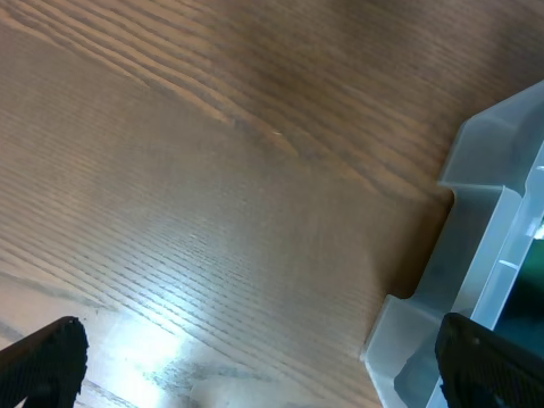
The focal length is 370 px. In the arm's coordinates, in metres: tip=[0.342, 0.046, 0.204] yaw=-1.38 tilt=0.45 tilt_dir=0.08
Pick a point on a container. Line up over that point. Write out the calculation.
Container: at (517, 140)
Where the gripper would land: (238, 240)
Error right in the picture: about 0.184 m
Error up in the picture: about 0.076 m
Picture right, in the arm's axes = (cos(yaw), sin(yaw)) = (cos(-1.38), sin(-1.38)) = (0.190, -0.982)
Picture up, in the arm's axes = (-sin(yaw), cos(yaw)) = (0.982, 0.190)
Move = error right * picture right + error up * picture up = 0.184 * (0.190, -0.982) + 0.076 * (0.982, 0.190) = (0.110, -0.166) m
New position = tip + move = (0.342, 0.046) + (0.110, -0.166) = (0.452, -0.120) m
Length of the move = sqrt(0.110^2 + (-0.166)^2) = 0.199 m
Already lined up (within 0.02 m)? 0.199 >= 0.02, so no
